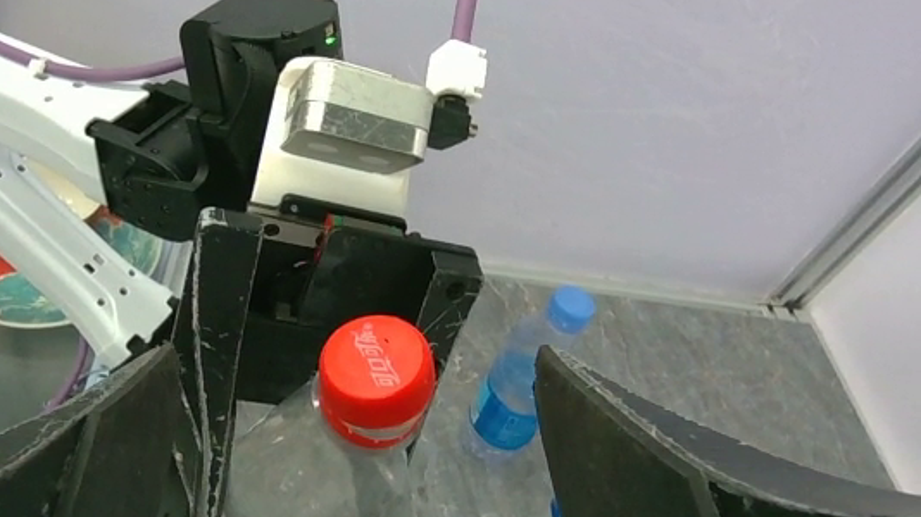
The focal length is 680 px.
<question>Would the red cap at column 375, row 361 need a longer hook than the blue cap at column 570, row 309 to pull it in to the camera?
(A) yes (B) no</question>
<answer>(B)</answer>
<question>If this scene were split into depth-ordered layers for compositing, would the layer for the bottle at column 318, row 485 sit below the layer for the blue cap at column 570, row 309?
(A) yes (B) no</question>
<answer>(B)</answer>
<question>In a frame centered on the blue cap at column 570, row 309 with image x pointing right, is the x coordinate of the bottle at column 318, row 485 negative or positive?
(A) negative (B) positive</question>
<answer>(A)</answer>
<question>The blue cap at column 570, row 309 is not as close as the bottle at column 318, row 485 to which side edge of the photo, left or right?
(A) right (B) left</question>
<answer>(B)</answer>
